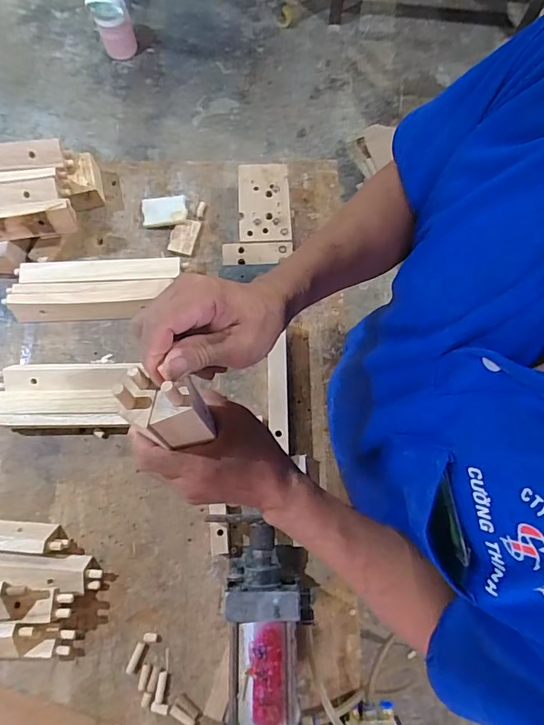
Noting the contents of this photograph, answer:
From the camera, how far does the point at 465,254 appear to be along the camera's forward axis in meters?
0.295

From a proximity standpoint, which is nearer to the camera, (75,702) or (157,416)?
(157,416)

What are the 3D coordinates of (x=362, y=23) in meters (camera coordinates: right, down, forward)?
(0.366, -1.366, 1.860)

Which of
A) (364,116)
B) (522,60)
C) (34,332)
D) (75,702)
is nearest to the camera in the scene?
(522,60)

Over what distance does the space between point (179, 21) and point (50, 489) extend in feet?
6.625

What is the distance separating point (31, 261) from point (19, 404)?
238mm

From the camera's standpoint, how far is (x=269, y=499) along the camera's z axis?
0.405m

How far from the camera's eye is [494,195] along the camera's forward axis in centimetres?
27.8

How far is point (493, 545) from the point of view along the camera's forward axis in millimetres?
280

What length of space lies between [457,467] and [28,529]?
0.602m

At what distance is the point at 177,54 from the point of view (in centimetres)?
185.8

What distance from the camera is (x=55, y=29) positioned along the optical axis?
6.149 ft

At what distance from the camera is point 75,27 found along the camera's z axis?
6.136ft

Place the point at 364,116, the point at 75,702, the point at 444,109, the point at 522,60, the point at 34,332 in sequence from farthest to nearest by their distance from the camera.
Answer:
the point at 364,116 > the point at 34,332 > the point at 75,702 > the point at 444,109 > the point at 522,60

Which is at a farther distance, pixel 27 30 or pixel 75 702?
pixel 27 30

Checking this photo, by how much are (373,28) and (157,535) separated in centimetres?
207.2

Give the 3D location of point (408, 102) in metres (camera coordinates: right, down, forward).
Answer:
(0.537, -1.027, 1.820)

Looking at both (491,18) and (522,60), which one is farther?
(491,18)

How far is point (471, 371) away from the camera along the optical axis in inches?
11.11

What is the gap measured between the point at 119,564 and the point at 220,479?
37.4 cm

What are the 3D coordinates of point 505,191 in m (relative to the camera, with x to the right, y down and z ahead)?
(0.138, -0.101, 0.271)

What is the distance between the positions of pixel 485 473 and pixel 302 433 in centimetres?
43.3

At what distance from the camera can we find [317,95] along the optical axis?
5.976 feet
